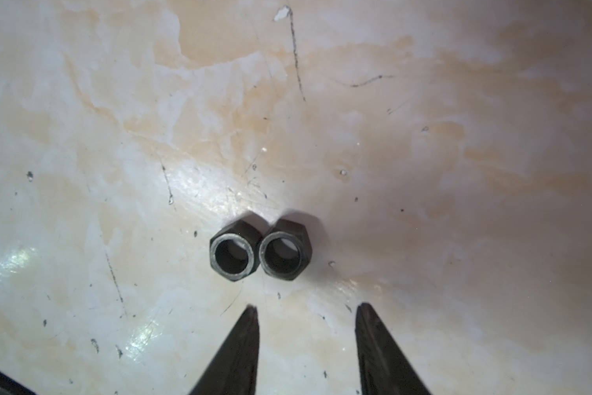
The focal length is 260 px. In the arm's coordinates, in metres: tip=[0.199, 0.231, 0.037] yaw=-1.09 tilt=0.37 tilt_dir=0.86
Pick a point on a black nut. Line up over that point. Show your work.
Black nut: pixel (284, 251)
Where the gripper would land: (313, 278)
Gap right in the image ≈ -0.013 m
Gap up in the image ≈ 0.011 m
Image right, in the arm's axes = (cos(yaw), sin(yaw)) = (cos(-1.09), sin(-1.09)) = (0.462, -0.887)
Image up, in the arm's axes = (-sin(yaw), cos(yaw)) = (0.887, 0.462)
Move = gap right * image right + gap up * image up = -0.013 * (0.462, -0.887) + 0.011 * (0.887, 0.462) = (0.004, 0.017) m
New position = tip + move = (0.199, 0.231) + (0.004, 0.017) = (0.203, 0.248) m
Distance to move = sqrt(0.004^2 + 0.017^2) = 0.017 m
Lined up already (within 0.02 m)? 0.017 < 0.02, so yes
